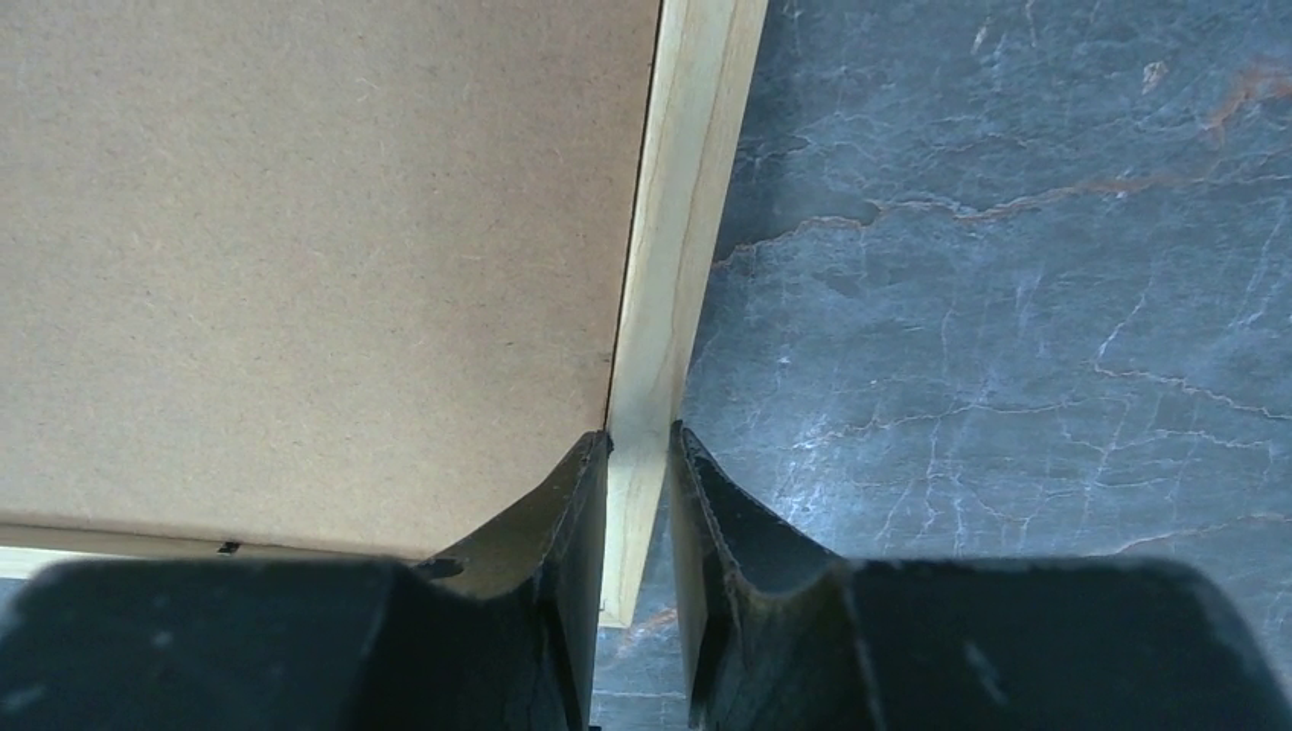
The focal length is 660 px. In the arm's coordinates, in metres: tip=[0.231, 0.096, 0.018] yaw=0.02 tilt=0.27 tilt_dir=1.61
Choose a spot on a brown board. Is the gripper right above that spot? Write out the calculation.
Brown board: at (316, 201)
Going straight down, the gripper lands at: (635, 435)
Gap right in the picture ≈ -0.059 m
Gap up in the picture ≈ 0.055 m
Picture right, in the arm's axes = (cos(yaw), sin(yaw)) = (cos(0.02), sin(0.02)) = (1.000, 0.020)
Picture up, in the arm's axes = (-sin(yaw), cos(yaw)) = (-0.020, 1.000)
Move = gap right × picture right + gap up × picture up = -0.059 × (1.000, 0.020) + 0.055 × (-0.020, 1.000) = (-0.060, 0.054) m
Target = tip + move = (0.231, 0.096) + (-0.060, 0.054) = (0.171, 0.150) m
Distance to move = √((-0.060)² + 0.054²) = 0.081 m
Lined up (within 0.02 m)? 0.081 ≥ 0.02, so no
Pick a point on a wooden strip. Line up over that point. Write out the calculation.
Wooden strip: at (710, 29)
Going straight down, the gripper lands at: (635, 435)
Gap right in the picture ≈ 0.013 m
Gap up in the picture ≈ 0.084 m
Picture right, in the arm's axes = (cos(yaw), sin(yaw)) = (cos(0.02), sin(0.02)) = (1.000, 0.020)
Picture up, in the arm's axes = (-sin(yaw), cos(yaw)) = (-0.020, 1.000)
Move = gap right × picture right + gap up × picture up = 0.013 × (1.000, 0.020) + 0.084 × (-0.020, 1.000) = (0.011, 0.084) m
Target = tip + move = (0.231, 0.096) + (0.011, 0.084) = (0.242, 0.180) m
Distance to move = √(0.011² + 0.084²) = 0.085 m
Lined up before the move (within 0.02 m)? 0.085 ≥ 0.02, so no
